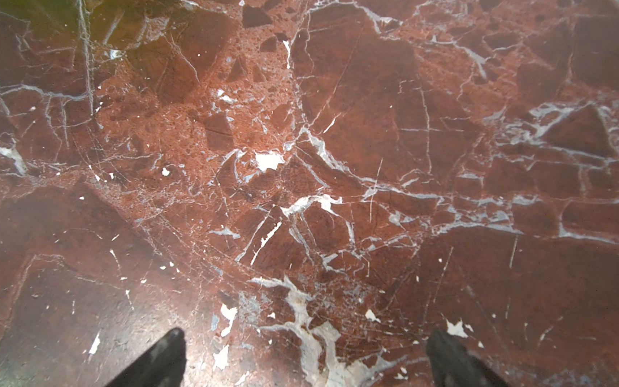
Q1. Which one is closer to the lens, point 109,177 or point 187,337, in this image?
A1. Point 187,337.

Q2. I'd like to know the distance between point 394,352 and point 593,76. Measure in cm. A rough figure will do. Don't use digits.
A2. Twenty-four centimetres.

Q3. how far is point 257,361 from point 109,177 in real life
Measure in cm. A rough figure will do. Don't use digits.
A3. Seventeen centimetres.

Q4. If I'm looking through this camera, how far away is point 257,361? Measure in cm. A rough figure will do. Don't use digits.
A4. Fourteen centimetres.

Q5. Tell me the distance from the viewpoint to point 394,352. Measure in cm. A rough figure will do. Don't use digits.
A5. Fourteen centimetres.

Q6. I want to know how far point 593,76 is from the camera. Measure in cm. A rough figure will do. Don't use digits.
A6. Nineteen centimetres.

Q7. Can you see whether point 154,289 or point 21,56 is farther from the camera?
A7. Point 21,56.

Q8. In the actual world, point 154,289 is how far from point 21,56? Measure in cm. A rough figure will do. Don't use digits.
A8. Twenty-five centimetres.

